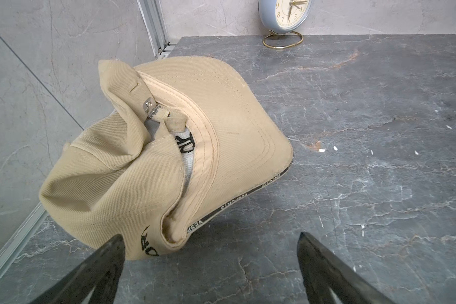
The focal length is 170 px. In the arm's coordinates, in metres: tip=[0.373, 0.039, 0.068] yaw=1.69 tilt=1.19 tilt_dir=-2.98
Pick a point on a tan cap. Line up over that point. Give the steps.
Tan cap: pixel (178, 151)
Where the gripper would land: (217, 267)
Offset right in the picture ~ -0.033 m
Offset up in the picture ~ 0.086 m
Picture right, in the arm's axes = (cos(yaw), sin(yaw)) = (cos(1.69), sin(1.69)) = (-0.119, 0.993)
Picture up, in the arm's axes = (-sin(yaw), cos(yaw)) = (-0.993, -0.119)
Move = offset right * picture right + offset up * picture up = -0.033 * (-0.119, 0.993) + 0.086 * (-0.993, -0.119) = (-0.081, -0.043) m
Goal = tip + move = (0.373, 0.039) + (-0.081, -0.043) = (0.292, -0.004) m
Length of the move = sqrt((-0.081)**2 + (-0.043)**2) = 0.092 m
Lined up to begin with (within 0.02 m)? 0.092 >= 0.02, so no
